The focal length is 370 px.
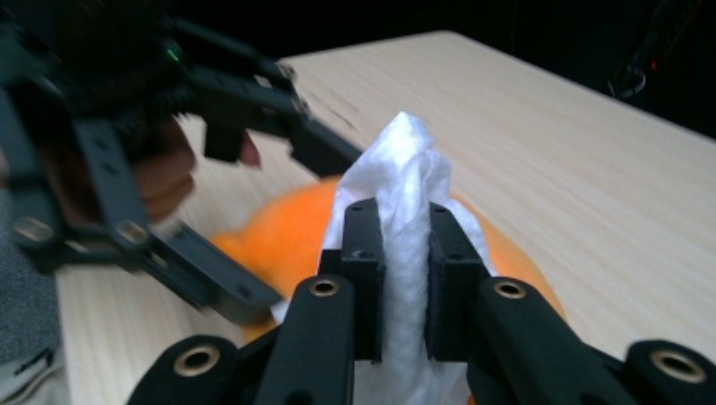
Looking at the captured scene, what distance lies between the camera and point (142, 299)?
21.8 cm

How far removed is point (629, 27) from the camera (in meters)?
1.43

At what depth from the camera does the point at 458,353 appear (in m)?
0.08

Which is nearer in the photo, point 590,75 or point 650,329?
point 650,329

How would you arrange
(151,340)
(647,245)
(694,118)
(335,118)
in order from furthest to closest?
(694,118) → (335,118) → (647,245) → (151,340)

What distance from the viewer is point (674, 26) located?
1.48 metres

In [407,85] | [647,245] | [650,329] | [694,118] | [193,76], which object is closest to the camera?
[193,76]

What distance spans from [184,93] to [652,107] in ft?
6.78

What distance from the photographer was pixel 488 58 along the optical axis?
22.12 inches

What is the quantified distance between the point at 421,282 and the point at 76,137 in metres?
0.13

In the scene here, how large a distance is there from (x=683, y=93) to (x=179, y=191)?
2.02 meters

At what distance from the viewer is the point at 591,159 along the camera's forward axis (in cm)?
36.4

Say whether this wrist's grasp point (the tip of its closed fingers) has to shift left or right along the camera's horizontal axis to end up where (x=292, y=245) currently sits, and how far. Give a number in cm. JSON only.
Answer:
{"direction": "left", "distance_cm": 2.7}

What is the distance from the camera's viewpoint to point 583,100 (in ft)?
1.54

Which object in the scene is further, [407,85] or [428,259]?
[407,85]

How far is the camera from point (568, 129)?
40.8cm

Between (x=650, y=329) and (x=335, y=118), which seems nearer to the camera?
(x=650, y=329)

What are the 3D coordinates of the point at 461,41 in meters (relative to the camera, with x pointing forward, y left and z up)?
(0.614, -0.175, 0.271)

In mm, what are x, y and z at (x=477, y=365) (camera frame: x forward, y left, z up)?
(69, -23, -31)

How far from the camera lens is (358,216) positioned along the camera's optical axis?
8.7cm

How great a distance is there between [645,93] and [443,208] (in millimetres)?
2013

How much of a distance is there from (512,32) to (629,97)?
0.63 meters

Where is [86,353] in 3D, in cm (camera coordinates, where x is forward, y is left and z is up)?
(19.3, 14.3, -8.0)

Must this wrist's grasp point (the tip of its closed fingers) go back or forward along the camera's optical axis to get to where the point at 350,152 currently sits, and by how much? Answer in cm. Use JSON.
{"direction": "forward", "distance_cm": 4.5}

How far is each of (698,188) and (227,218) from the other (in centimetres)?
42.0

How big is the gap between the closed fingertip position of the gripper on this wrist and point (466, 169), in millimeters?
246

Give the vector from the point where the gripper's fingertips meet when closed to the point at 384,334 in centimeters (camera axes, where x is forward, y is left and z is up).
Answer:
(-3.0, 0.3, -2.3)
